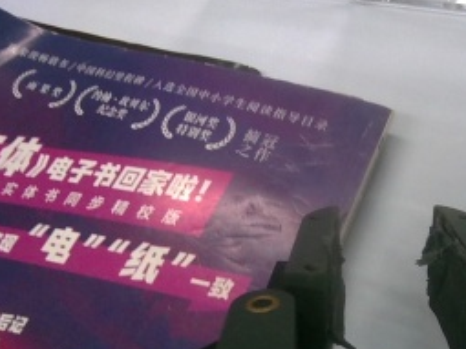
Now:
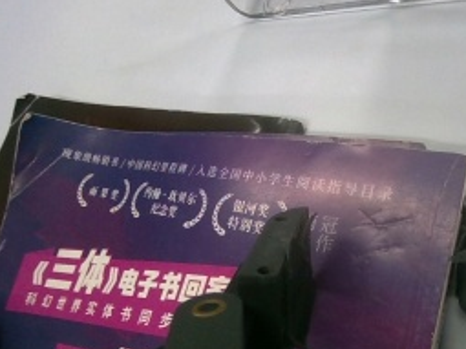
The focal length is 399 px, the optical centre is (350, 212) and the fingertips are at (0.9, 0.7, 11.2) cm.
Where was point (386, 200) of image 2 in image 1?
[321, 129]
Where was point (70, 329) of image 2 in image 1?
out of view
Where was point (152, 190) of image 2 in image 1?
[102, 94]
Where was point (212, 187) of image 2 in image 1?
[167, 99]
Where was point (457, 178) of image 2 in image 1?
[379, 123]
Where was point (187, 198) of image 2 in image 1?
[139, 104]
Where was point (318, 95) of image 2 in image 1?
[279, 55]
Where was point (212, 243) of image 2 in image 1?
[158, 144]
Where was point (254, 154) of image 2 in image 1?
[214, 78]
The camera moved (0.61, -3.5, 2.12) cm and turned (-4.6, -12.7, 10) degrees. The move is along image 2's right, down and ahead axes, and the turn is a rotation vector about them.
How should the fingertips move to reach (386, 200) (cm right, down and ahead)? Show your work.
In image 1: (321, 129)
Lens distortion: small
Corrected for the turn = (321, 129) rotated by (4.6, 12.7, -10) degrees = (393, 93)
Shift in y = 93 - 200 = -107 px
Pixels from centre = 93 - 212 = -119 px
Depth = (focal length × move down - pixels from centre × move ahead) / shift = (399 × (-3.5) - (-119) × 2.12) / (-107) = (-1396.5 - (-252.28)) / (-107) = -1144.22 / (-107) = 10.7 cm
Right of the camera = (x - centre x) × depth / focal length = (386 - 350) × 10.7 / 399 = 1.0 cm
Down from the camera = (y - centre y) × depth / focal length = (200 - 212) × 10.7 / 399 = -0.3 cm
Offset = (right, down, depth) - fingertips = (1.0, -0.3, 10.7) - (0.9, 0.7, 11.2) = (0.1, -1.0, -0.5) cm
Between the fingers? maybe
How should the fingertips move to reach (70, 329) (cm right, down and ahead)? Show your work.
In image 1: out of view, so can't triangulate
Depth ≈ 14.1 cm
Right of the camera = (x - centre x) × depth / focal length = (70 - 350) × 14.1 / 399 = -9.9 cm
Down from the camera = (y - centre y) × depth / focal length = (329 - 212) × 14.1 / 399 = 4.1 cm
Offset = (right, down, depth) - fingertips = (-9.9, 4.1, 14.1) - (0.9, 0.7, 11.2) = (-10.8, 3.4, 2.9) cm
Between the fingers? no
